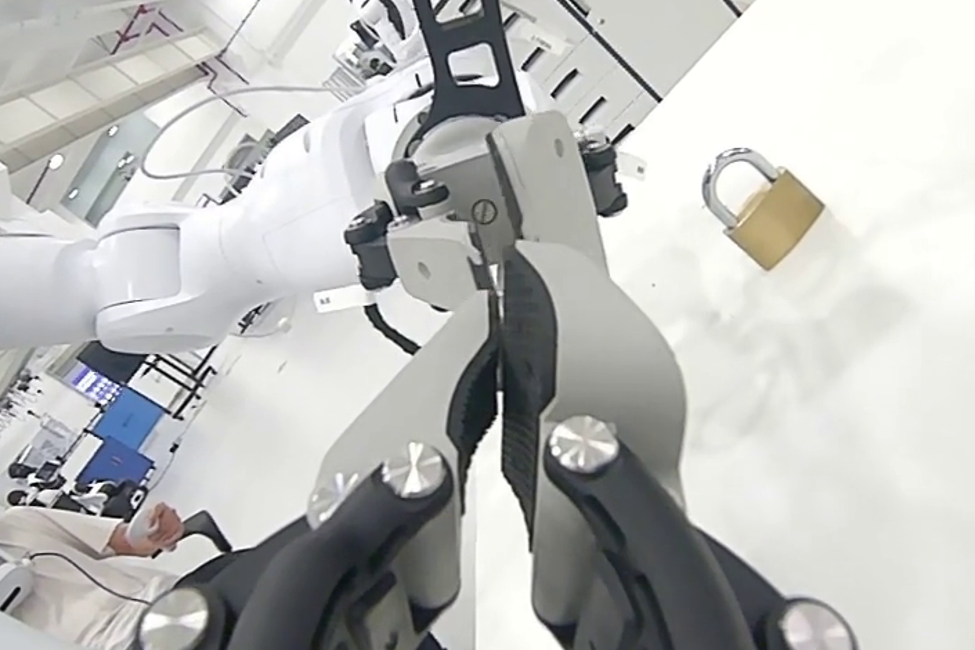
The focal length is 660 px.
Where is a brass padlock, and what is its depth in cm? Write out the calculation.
Position in the image: (772, 221)
Edge pixels: (726, 233), (785, 171)
Size in the image = sqrt((785 - 726)^2 + (233 - 171)^2) = 86 px
True size ≈ 4.2 cm
Distance from the camera = focal length * true size / size in the image = 660 * 4.2 / 86 = 32.2 cm
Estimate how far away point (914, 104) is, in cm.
32.8
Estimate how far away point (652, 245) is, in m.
0.476
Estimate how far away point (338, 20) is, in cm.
576.6
